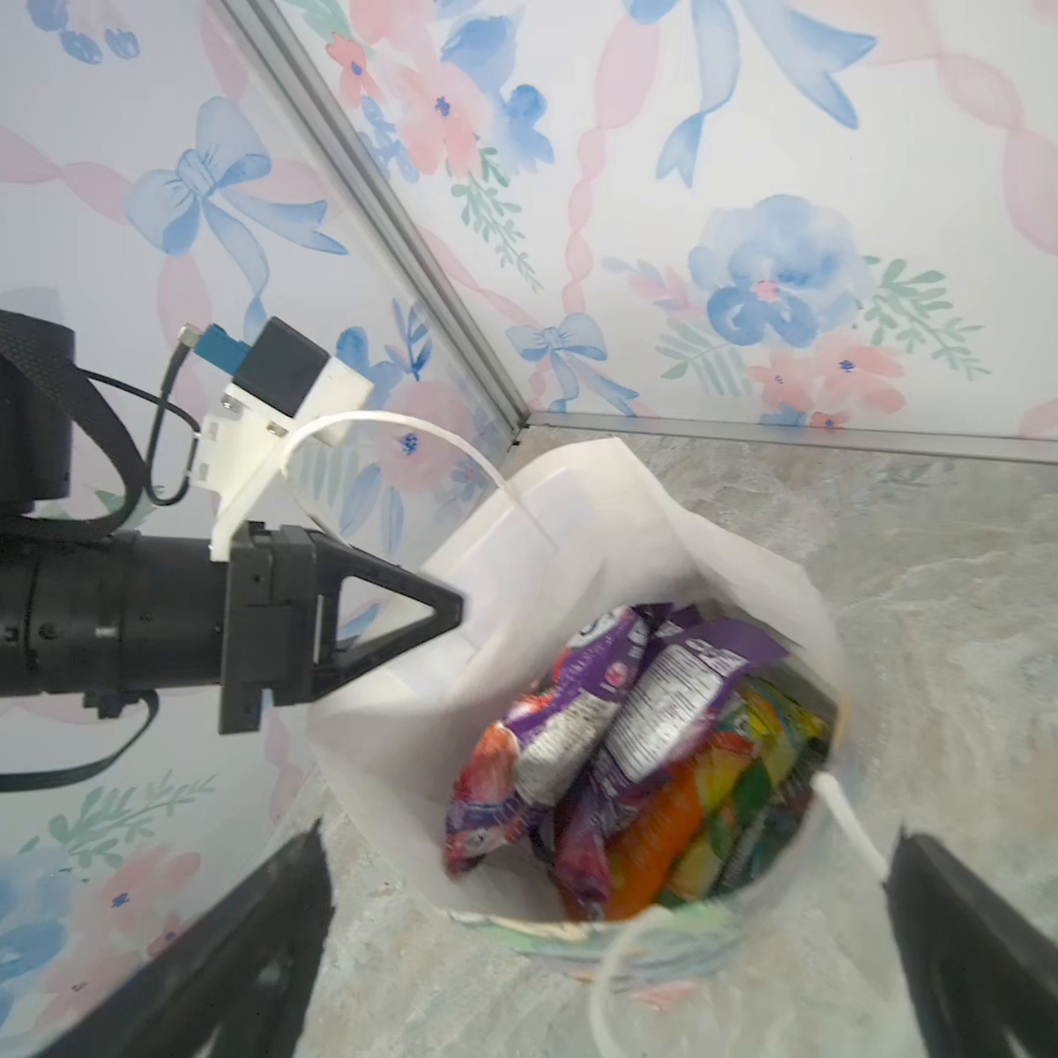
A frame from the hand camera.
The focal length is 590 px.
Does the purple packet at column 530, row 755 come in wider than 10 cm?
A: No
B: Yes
A
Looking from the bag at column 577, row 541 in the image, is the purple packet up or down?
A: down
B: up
A
